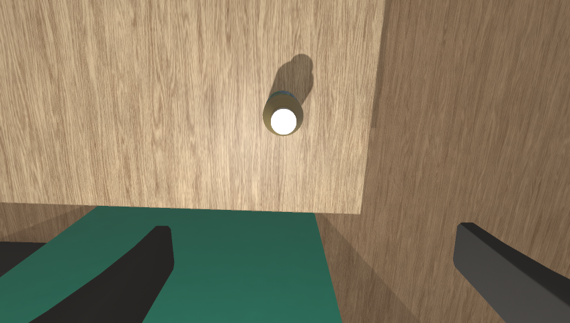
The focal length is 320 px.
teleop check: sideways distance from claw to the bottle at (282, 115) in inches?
The side-to-side move that centers the gripper on the bottle at (282, 115) is 0.5 in to the left.
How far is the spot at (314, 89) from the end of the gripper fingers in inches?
The spot at (314, 89) is located 17.4 in from the end effector's fingertips.
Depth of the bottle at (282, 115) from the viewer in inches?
Relative to the camera, the bottle at (282, 115) sits at a depth of 14.4 in.
